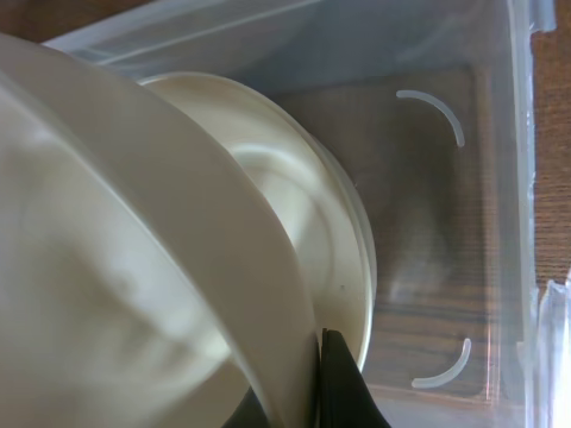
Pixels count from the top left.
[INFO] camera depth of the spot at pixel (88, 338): 14.2 cm
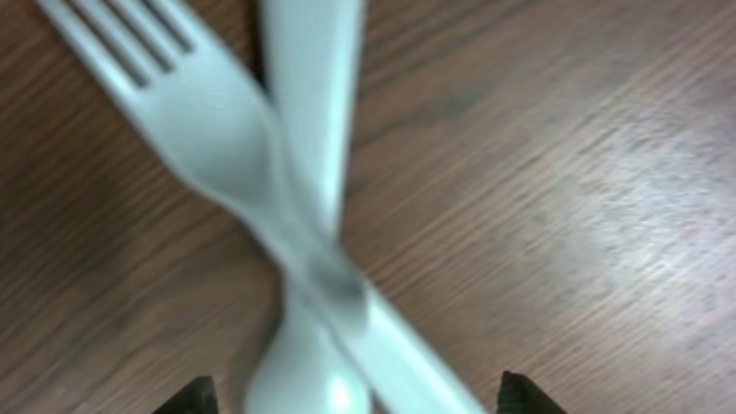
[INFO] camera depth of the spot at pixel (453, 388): 14.1 cm
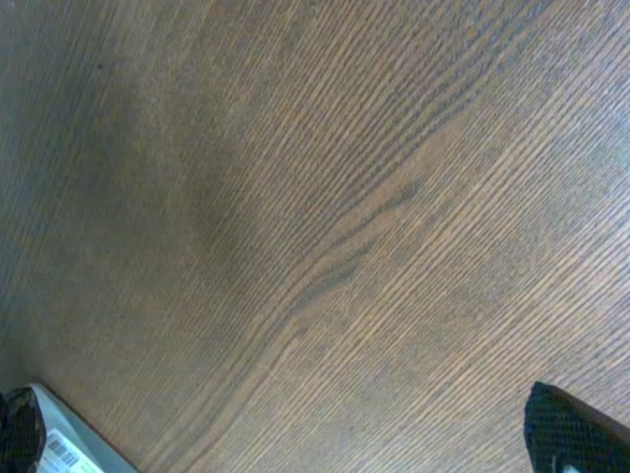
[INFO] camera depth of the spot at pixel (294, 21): 22.7 cm
